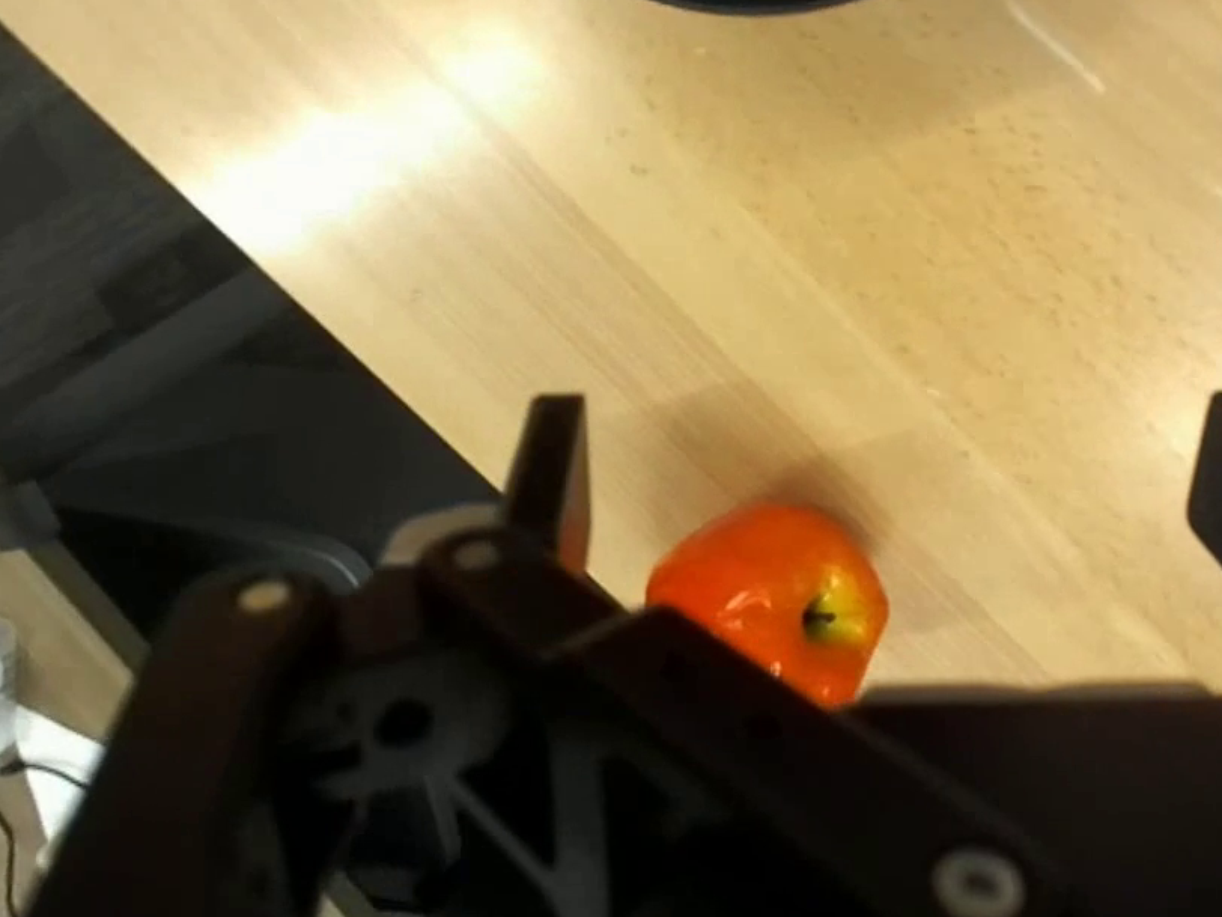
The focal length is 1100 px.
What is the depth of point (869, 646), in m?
0.359
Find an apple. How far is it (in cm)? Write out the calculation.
Position in the image: (771, 587)
Endpoints: (694, 533), (880, 641)
Apparent size = sqrt((880 - 694)^2 + (641 - 533)^2) = 215 px
Real size ≈ 7.0 cm
Depth = focal length * real size / apparent size = 1100 * 7.0 / 215 = 35.8 cm
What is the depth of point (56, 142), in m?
1.669
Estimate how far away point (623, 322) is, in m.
0.382
